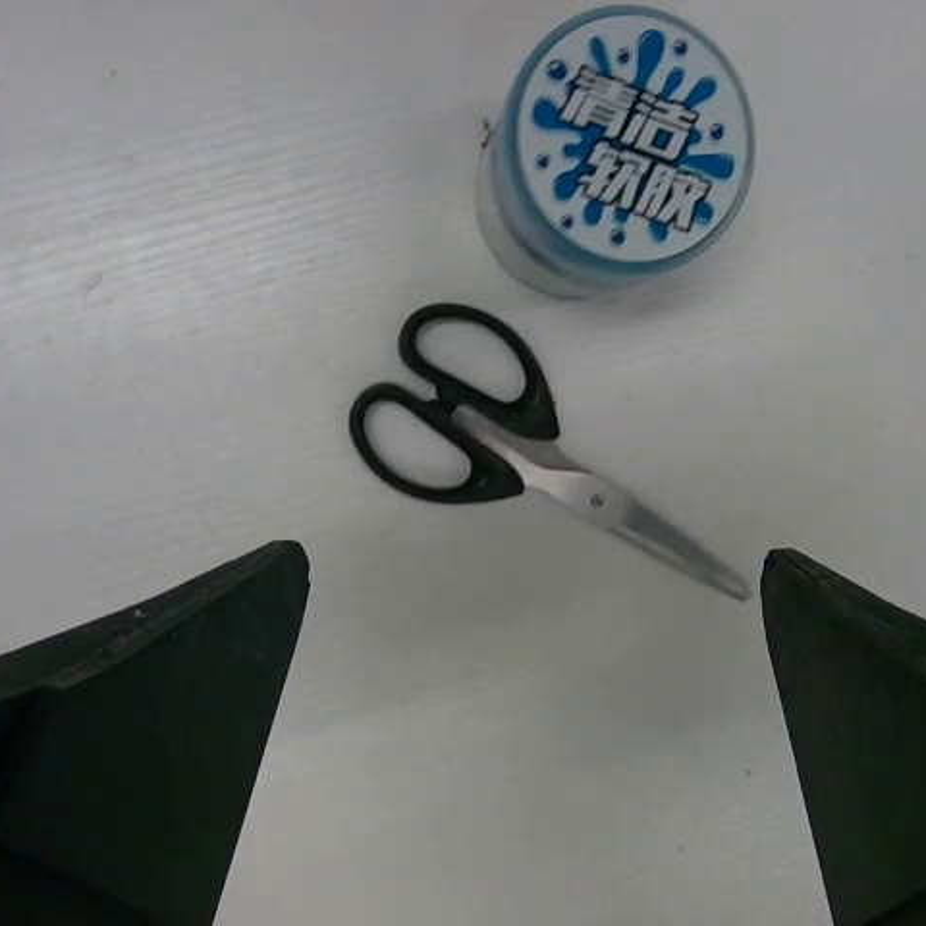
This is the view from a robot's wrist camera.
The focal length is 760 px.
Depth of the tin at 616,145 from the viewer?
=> Looking through the camera, the tin at 616,145 is about 183 millimetres away.
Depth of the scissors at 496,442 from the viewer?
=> Looking through the camera, the scissors at 496,442 is about 252 millimetres away.
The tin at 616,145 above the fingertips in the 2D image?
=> Yes.
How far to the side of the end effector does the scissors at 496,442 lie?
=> Seen from the wrist camera, the scissors at 496,442 is offset from the fingertips by 15 millimetres left.
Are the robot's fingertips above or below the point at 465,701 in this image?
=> The robot's fingertips appear above the point at 465,701 in the image.
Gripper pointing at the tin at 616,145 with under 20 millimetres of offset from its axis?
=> no
